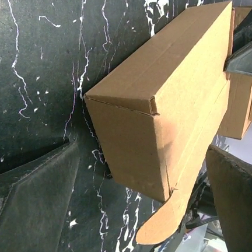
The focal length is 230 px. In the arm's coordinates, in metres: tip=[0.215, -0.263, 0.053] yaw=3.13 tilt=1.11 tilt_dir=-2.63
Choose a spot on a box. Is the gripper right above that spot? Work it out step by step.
Box: pixel (159, 111)
Where the gripper would land: (140, 147)
Error right in the picture ~ -0.006 m (measured parallel to the ground, though from here the point appears right of the landing spot)
Error up in the picture ~ 0.030 m
Picture right, in the arm's axes = (cos(yaw), sin(yaw)) = (cos(3.13), sin(3.13)) = (-1.000, 0.012)
Picture up, in the arm's axes = (-sin(yaw), cos(yaw)) = (-0.012, -1.000)
Move = error right * picture right + error up * picture up = -0.006 * (-1.000, 0.012) + 0.030 * (-0.012, -1.000) = (0.006, -0.030) m
Target = tip + move = (0.215, -0.263) + (0.006, -0.030) = (0.221, -0.293) m
Length of the move = sqrt(0.006**2 + (-0.030)**2) = 0.031 m
Lined up (within 0.02 m)? 0.031 >= 0.02, so no
